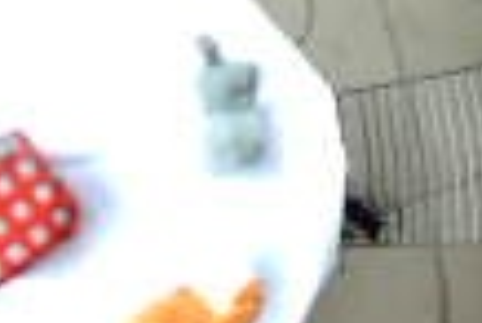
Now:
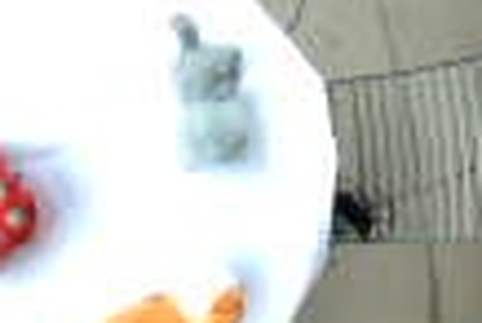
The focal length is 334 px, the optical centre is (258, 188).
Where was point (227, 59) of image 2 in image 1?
[246, 73]
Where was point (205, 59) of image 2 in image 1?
[226, 74]
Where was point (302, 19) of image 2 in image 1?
[312, 32]
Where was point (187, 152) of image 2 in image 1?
[210, 158]
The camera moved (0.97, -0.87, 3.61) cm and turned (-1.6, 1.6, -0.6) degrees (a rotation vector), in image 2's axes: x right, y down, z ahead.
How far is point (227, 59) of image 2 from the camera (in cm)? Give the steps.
Same point in image 1: (246, 73)
Lens distortion: too large to triangulate
Estimated depth ≈ 32.1 cm
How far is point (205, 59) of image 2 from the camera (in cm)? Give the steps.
Same point in image 1: (226, 74)
Lens distortion: too large to triangulate
Estimated depth ≈ 31.7 cm
